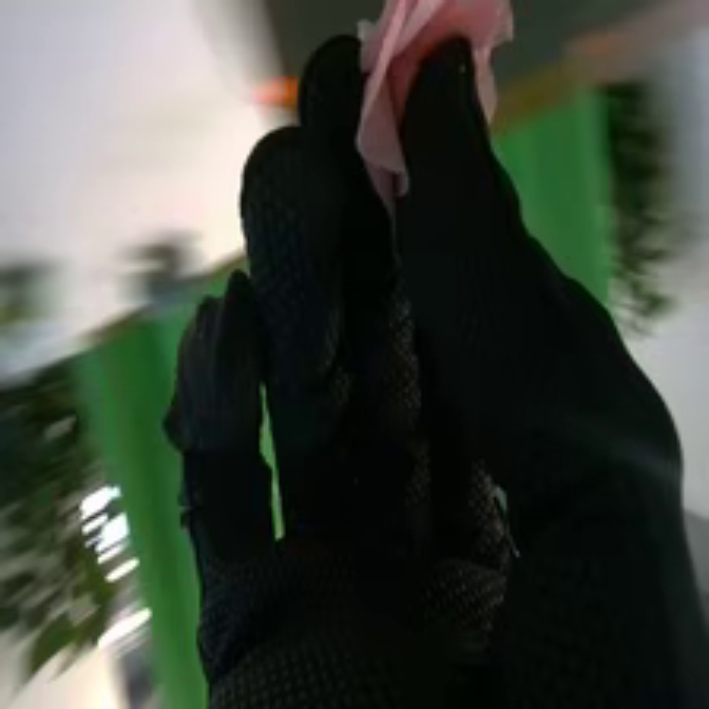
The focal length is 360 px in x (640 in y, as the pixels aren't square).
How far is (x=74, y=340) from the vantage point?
0.366 meters

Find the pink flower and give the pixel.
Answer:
[381, 112]

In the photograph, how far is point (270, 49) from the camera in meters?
0.166

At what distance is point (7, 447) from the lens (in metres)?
2.279
